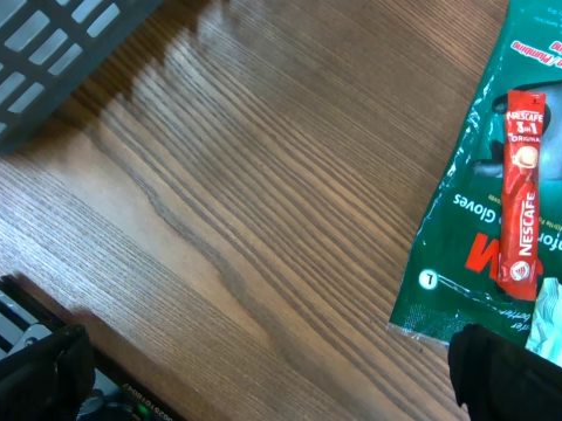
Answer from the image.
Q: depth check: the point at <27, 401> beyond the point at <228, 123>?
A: nope
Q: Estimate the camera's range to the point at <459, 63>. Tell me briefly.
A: In this image, the depth of the point at <459, 63> is roughly 306 mm.
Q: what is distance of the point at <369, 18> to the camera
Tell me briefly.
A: Relative to the camera, the point at <369, 18> sits at a depth of 306 mm.
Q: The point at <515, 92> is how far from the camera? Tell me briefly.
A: The z-distance from the camera to the point at <515, 92> is 286 mm.
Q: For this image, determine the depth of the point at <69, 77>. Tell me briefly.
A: The range from the camera to the point at <69, 77> is 270 mm.
